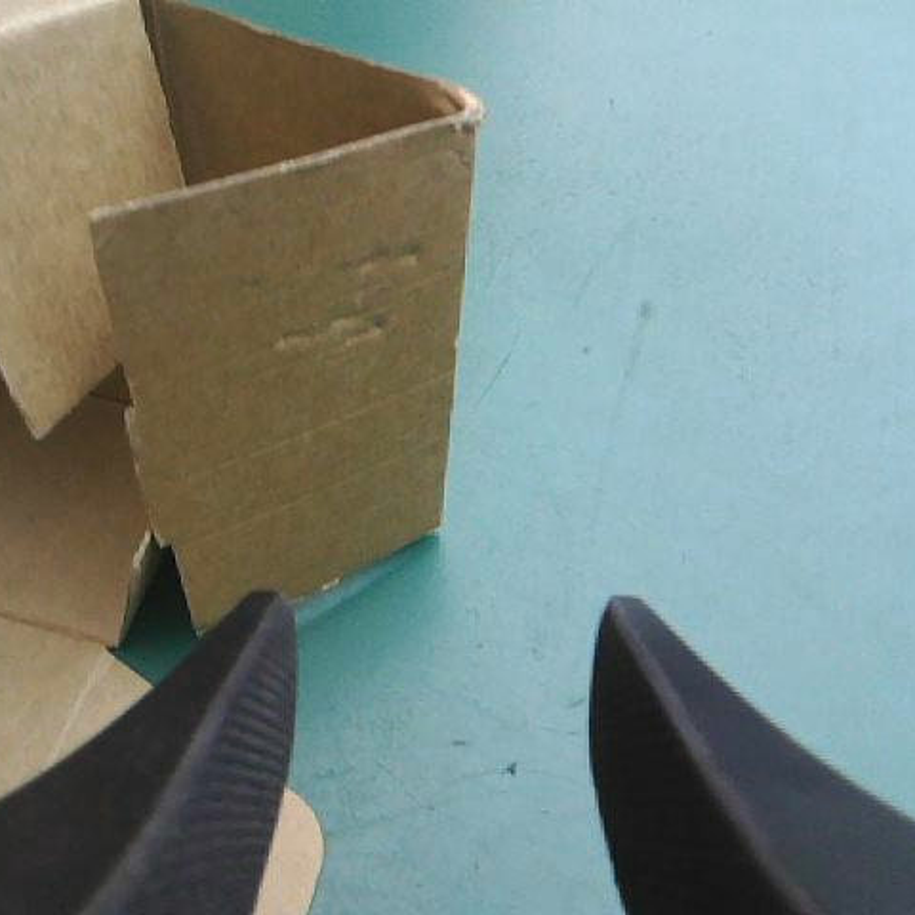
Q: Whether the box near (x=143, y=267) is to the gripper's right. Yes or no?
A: No.
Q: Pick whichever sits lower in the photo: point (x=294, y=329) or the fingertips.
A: The fingertips are lower in the photo.
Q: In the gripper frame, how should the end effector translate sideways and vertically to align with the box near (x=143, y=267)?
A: It's 6.7 centimeters left and 2.8 centimeters up in the gripper's frame.
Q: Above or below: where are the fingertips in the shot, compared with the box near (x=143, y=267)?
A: In the shot, the fingertips are below the box near (x=143, y=267).
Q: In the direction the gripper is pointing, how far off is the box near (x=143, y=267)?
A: About 10.9 centimeters, forward only.
